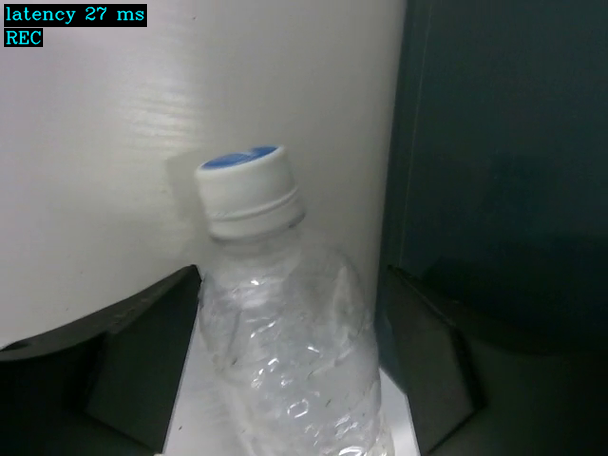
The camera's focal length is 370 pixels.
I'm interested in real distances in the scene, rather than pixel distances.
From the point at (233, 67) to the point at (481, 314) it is 113 mm.
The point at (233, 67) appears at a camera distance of 133 mm.
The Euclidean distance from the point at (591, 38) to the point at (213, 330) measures 149 mm.
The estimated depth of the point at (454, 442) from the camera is 84 mm.
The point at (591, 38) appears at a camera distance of 87 mm.
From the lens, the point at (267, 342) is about 154 mm away.
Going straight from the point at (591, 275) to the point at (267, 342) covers 113 mm.
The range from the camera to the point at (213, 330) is 150 mm.
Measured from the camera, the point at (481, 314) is 94 mm away.
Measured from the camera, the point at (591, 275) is 88 mm away.
